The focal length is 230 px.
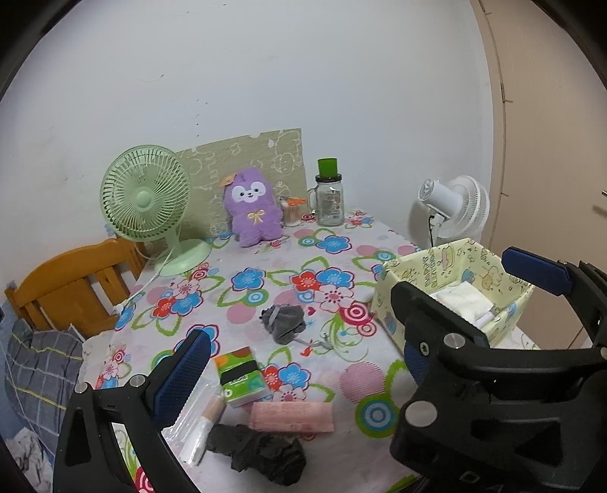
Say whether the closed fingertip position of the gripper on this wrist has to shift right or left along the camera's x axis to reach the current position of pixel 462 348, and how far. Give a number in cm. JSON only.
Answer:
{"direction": "right", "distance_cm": 4.4}

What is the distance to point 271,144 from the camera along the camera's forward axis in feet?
2.034

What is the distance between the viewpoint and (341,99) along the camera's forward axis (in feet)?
1.968

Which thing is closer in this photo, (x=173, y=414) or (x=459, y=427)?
(x=459, y=427)

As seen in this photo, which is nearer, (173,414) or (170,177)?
(173,414)

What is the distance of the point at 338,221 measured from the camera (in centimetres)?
64.3

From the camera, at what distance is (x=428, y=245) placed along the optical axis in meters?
1.026

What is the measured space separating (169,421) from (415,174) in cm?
99.0

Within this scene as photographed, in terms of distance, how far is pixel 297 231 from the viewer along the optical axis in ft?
2.094

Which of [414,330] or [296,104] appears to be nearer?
[414,330]

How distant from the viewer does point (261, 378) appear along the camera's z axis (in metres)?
0.251

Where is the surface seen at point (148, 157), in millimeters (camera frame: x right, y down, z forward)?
(-316, -216, 353)

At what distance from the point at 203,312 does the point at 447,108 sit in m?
1.138

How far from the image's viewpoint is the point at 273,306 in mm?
343

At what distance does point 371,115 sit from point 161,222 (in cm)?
71.2

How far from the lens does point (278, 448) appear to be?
0.564 feet

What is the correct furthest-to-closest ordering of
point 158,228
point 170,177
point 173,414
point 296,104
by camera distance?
1. point 296,104
2. point 158,228
3. point 170,177
4. point 173,414

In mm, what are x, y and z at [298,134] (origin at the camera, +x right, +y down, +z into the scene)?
(-24, -394, 627)

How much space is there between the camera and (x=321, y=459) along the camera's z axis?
179 mm

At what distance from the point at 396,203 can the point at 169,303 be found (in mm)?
839

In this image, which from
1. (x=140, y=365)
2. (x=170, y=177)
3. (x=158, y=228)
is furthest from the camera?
(x=158, y=228)

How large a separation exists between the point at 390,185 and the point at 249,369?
31.32 inches

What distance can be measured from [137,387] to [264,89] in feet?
2.370

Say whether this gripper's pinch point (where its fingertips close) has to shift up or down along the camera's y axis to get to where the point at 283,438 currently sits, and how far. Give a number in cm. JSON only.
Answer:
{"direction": "down", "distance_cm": 13.7}

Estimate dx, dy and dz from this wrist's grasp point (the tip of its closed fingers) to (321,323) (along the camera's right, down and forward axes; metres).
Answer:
(0.024, 0.054, 0.220)

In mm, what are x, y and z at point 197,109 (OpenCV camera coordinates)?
(-306, -438, 493)

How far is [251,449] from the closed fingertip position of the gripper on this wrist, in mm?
153
